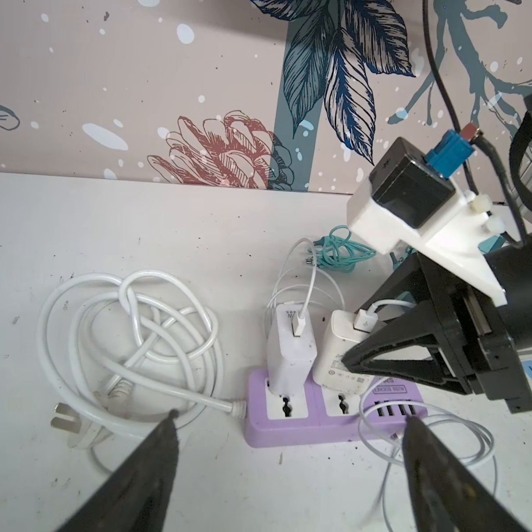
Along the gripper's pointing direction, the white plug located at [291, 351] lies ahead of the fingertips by 0.106m.
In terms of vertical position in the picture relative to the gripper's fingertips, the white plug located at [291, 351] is further up.
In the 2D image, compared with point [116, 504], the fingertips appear higher.
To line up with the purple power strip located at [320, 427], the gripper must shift right.
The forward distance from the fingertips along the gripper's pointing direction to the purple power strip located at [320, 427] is 0.094m.
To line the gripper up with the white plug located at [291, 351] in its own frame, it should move 0.003m to the right and 0.068m down.
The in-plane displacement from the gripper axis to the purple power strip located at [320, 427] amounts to 0.026m to the right and 0.131m down.
